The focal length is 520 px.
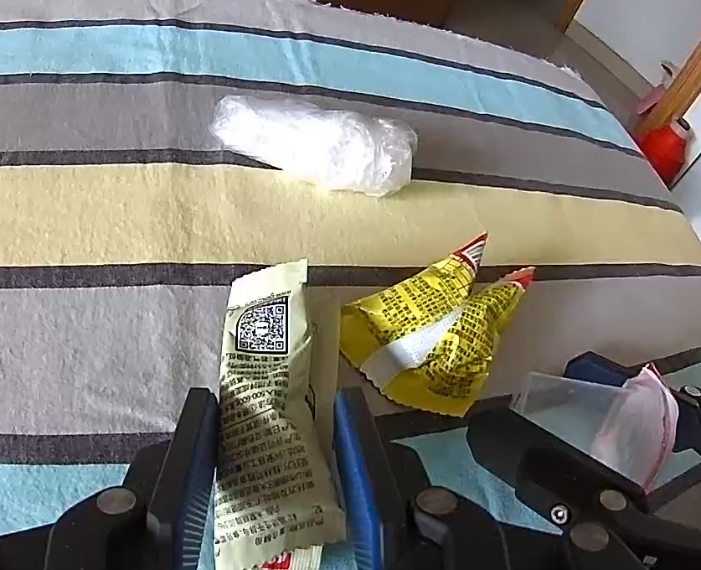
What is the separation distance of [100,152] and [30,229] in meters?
0.042

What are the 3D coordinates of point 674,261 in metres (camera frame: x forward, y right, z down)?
(0.260, 0.193, -0.012)

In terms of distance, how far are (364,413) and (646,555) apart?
7.2 cm

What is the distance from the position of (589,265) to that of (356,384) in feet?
0.453

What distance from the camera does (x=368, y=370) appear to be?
0.493 feet

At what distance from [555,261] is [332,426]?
0.140 metres

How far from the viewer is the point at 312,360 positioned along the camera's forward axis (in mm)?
128

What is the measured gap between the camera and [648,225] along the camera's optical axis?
0.270 meters

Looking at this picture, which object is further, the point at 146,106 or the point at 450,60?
the point at 450,60

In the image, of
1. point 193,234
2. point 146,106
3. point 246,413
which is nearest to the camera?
point 246,413

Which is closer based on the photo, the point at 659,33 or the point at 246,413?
the point at 246,413

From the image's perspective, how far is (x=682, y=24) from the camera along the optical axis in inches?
69.63

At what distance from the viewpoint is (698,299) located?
249 millimetres

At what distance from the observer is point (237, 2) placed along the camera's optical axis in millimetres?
254

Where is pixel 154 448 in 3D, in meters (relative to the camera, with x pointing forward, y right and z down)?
(0.093, -0.038, 0.033)

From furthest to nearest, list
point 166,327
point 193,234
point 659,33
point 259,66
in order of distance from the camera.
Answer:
point 659,33, point 259,66, point 193,234, point 166,327

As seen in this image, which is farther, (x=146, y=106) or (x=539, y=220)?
(x=539, y=220)

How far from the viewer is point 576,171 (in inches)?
10.69

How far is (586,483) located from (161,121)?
0.610ft

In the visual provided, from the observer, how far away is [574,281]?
8.34 inches

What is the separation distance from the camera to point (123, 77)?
19.0cm

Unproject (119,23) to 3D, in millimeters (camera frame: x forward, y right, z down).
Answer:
(213, -111, -130)

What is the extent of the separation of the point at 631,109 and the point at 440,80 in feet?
7.111
